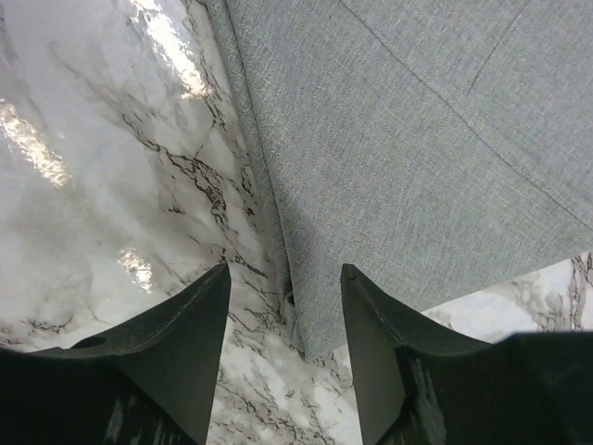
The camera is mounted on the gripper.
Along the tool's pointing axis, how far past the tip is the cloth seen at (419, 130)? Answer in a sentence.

In the gripper's forward direction, the gap from the tips to the cloth seen at (419, 130) measures 0.083 metres.

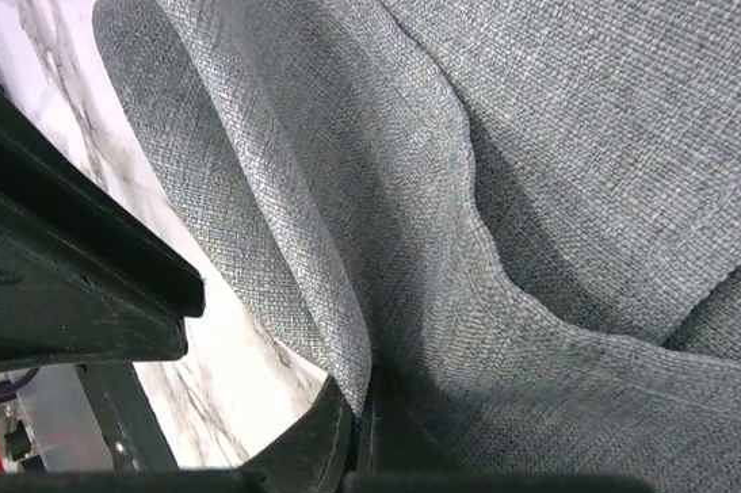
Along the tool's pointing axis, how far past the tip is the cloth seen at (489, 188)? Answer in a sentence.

In the gripper's forward direction, the gap from the tips to the cloth seen at (489, 188) measures 0.010 metres.

